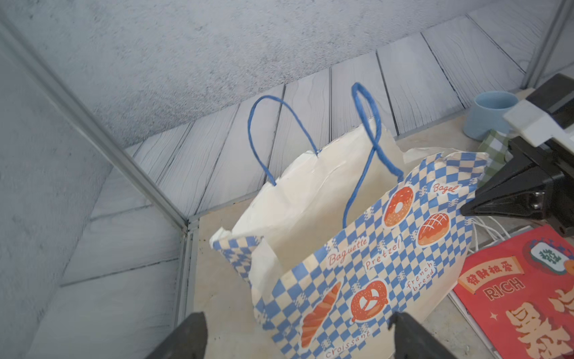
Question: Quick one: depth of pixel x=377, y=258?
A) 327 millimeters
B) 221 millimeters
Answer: B)

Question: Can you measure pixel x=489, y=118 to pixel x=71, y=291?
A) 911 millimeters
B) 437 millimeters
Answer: A)

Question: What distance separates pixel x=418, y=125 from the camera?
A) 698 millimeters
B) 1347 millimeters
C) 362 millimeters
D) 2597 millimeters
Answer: A)

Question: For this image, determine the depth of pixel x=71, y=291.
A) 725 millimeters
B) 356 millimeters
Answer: B)

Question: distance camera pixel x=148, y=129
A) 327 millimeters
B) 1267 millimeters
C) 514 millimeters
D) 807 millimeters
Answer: C)

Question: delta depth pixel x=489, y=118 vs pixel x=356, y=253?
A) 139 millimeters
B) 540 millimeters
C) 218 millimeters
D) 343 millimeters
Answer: D)

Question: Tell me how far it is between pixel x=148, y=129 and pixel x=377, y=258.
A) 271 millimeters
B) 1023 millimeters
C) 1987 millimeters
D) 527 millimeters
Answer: D)

